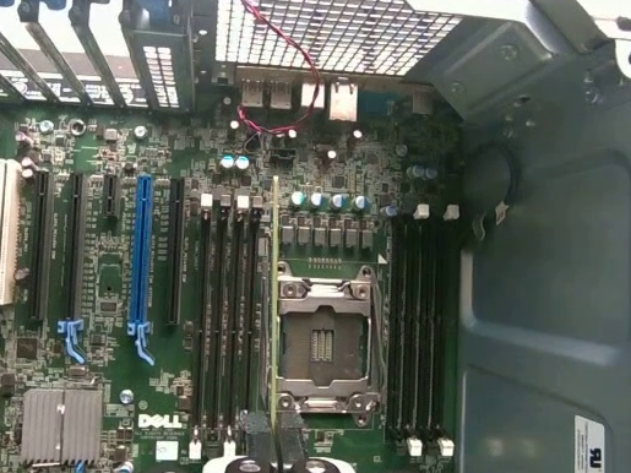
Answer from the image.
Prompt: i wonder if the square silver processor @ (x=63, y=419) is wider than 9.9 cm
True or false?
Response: false

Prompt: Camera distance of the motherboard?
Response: Roughly 30.5 cm from the viewpoint.

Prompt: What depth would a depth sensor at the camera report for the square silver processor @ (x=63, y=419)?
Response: That's 29.0 cm.

